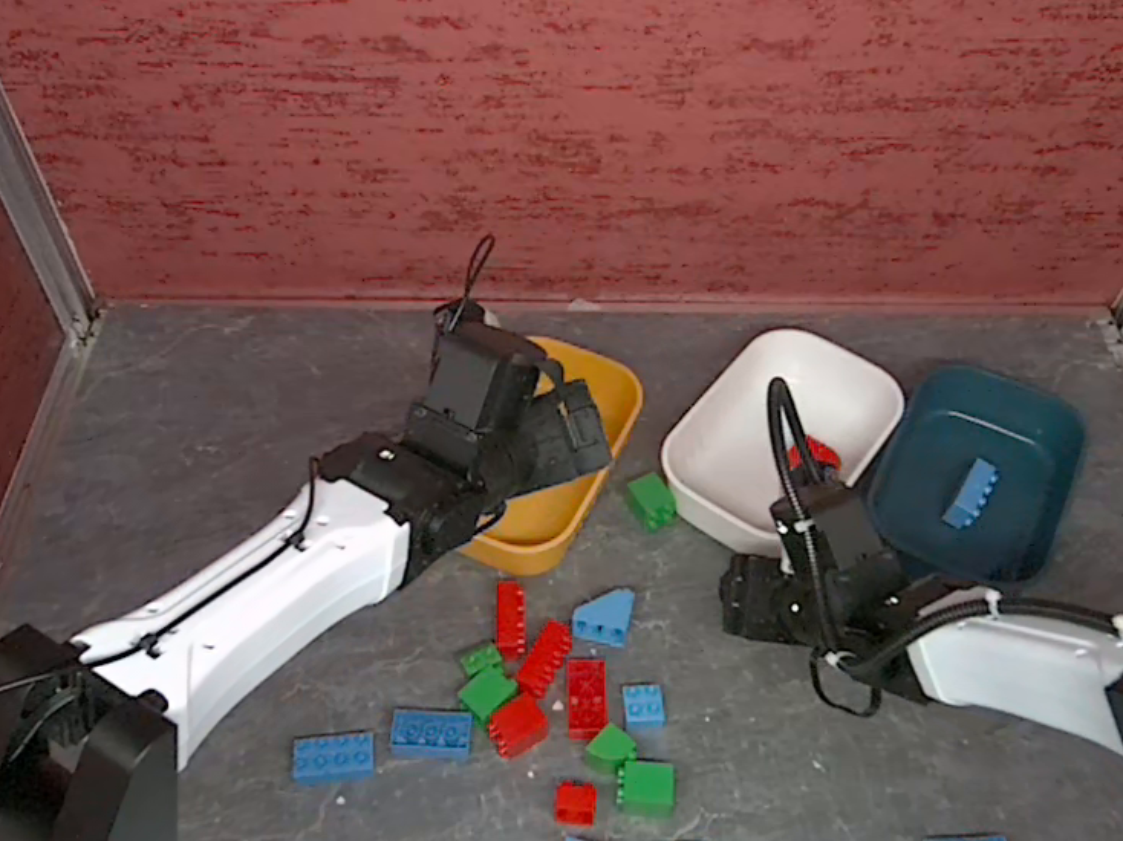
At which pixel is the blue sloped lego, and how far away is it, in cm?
(608, 620), 97.0 cm
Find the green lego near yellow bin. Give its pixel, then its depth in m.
(651, 499), 1.051 m
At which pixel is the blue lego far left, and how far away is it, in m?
(317, 757), 0.901 m
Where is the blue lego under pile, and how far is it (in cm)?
(419, 733), 91.2 cm
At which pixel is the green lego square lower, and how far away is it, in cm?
(641, 788), 87.2 cm
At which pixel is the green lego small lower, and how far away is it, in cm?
(611, 748), 89.6 cm
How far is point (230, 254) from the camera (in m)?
1.219
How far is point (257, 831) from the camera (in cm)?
88.1
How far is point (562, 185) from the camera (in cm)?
113.8
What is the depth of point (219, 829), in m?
0.880
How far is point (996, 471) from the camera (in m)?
1.062
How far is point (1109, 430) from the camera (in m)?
1.146
